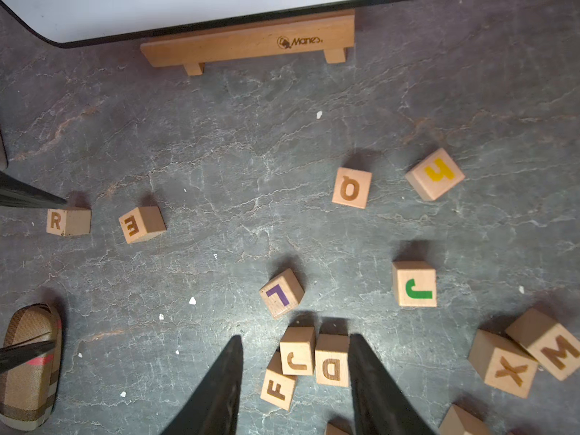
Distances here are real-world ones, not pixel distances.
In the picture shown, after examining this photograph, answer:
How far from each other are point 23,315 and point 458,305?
1.629 feet

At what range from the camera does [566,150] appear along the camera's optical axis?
0.648 feet

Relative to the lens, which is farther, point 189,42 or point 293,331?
point 293,331

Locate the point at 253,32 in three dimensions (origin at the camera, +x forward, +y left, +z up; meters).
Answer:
(0.196, 0.029, 0.140)

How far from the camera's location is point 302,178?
0.828ft

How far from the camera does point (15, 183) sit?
0.16m

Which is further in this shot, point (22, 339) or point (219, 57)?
point (22, 339)

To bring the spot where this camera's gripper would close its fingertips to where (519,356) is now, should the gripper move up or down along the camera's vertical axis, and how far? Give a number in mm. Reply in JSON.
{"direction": "down", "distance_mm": 51}

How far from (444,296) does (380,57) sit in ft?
0.71

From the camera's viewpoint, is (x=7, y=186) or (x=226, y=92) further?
(x=226, y=92)

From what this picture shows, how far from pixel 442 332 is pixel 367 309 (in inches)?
2.72

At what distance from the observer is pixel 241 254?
0.27m

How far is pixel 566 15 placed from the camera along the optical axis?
0.632ft

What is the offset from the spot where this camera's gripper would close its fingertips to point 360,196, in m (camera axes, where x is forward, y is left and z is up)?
(0.115, -0.060, 0.066)

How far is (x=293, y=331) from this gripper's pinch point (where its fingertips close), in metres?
0.17

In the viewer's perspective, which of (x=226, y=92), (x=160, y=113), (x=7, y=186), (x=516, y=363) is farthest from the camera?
(x=160, y=113)

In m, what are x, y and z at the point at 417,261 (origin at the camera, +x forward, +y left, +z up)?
(0.225, -0.118, -0.038)

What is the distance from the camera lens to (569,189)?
0.651ft

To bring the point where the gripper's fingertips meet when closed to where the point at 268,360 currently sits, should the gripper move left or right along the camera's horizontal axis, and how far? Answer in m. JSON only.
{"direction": "left", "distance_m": 0.025}

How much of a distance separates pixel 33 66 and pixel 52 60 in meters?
0.04

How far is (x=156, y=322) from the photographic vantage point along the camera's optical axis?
0.998 ft

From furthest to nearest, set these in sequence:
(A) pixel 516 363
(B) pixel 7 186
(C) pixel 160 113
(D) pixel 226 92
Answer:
(C) pixel 160 113, (D) pixel 226 92, (A) pixel 516 363, (B) pixel 7 186

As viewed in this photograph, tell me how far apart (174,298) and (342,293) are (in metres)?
0.20

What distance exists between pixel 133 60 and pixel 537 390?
522 millimetres

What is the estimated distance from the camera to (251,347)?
275 millimetres

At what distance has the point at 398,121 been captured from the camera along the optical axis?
22.8 cm

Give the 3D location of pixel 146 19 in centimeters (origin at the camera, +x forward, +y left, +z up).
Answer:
(21.7, 12.8, 16.6)
